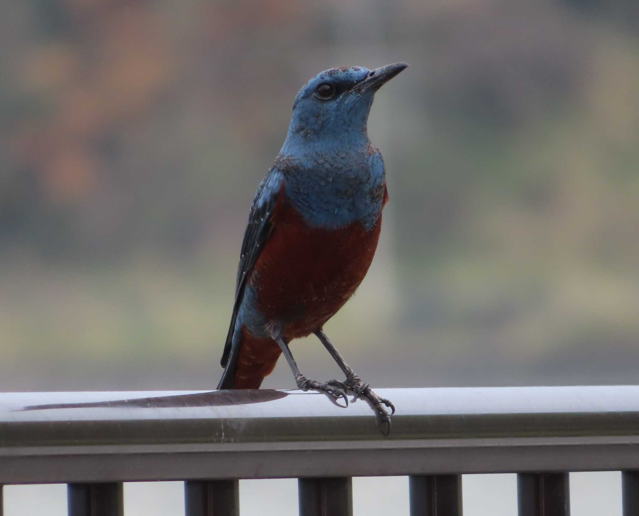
For this image, determine the depth of the bird at column 312, row 234. [m] Number only.
Answer:
0.529
Could you check which is nearer to the camera, point column 343, row 417 or point column 339, row 271?
Answer:
point column 343, row 417
How much distance separates the camera from point column 435, row 432? [m] Number only.
Answer:
0.378
what depth is point column 502, row 395 at
[m] Number only.
Answer:
0.385
Between point column 435, row 432 and the bird at column 312, row 234, how far is it? [m] Number only.
Answer:
0.171
Can you estimate how far point column 343, row 417 is from point column 339, row 271? [m] Number only.
Answer:
0.161
